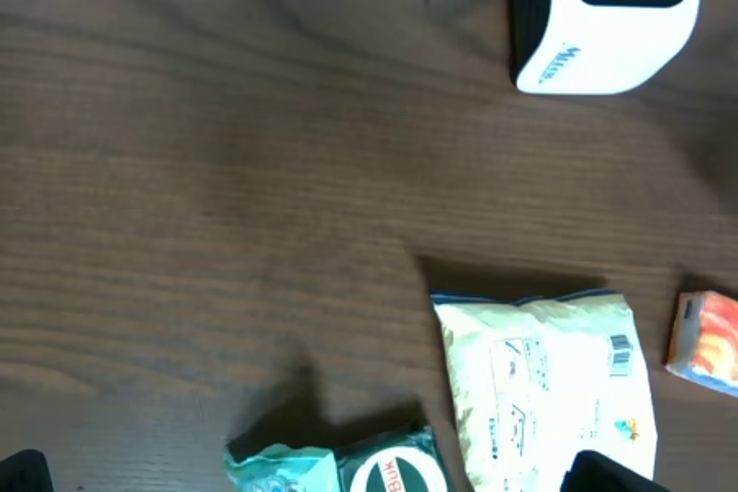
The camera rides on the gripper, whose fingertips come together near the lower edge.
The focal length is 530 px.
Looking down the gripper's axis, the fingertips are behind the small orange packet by 197mm.
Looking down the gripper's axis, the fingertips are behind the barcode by 182mm.
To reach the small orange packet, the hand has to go right.
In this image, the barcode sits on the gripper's right.
